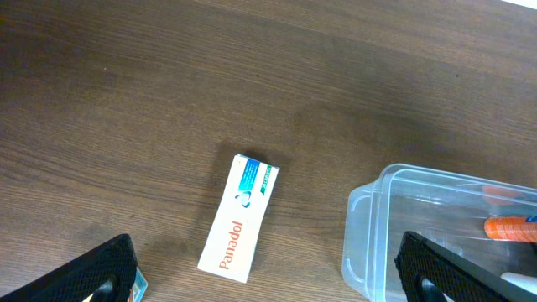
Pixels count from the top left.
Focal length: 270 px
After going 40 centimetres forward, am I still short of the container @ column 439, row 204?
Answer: no
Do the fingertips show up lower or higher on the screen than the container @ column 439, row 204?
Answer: The fingertips are lower in the 2D image.
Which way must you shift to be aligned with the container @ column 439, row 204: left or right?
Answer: The container @ column 439, row 204 lies to the gripper's right.
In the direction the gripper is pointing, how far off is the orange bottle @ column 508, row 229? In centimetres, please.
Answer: Ignoring sideways offset, the orange bottle @ column 508, row 229 is ahead of the fingertips along the tool axis by 17.0 centimetres.
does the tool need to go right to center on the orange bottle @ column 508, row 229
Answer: yes
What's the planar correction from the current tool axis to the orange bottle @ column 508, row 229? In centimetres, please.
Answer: Aligning the claw with the orange bottle @ column 508, row 229 in the tool frame takes 27.5 centimetres to the right and 14.5 centimetres down.
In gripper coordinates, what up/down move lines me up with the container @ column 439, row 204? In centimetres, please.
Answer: The TCP, moving up or down in gripper coordinates to center on the container @ column 439, row 204, needs to go 14.0 centimetres down.
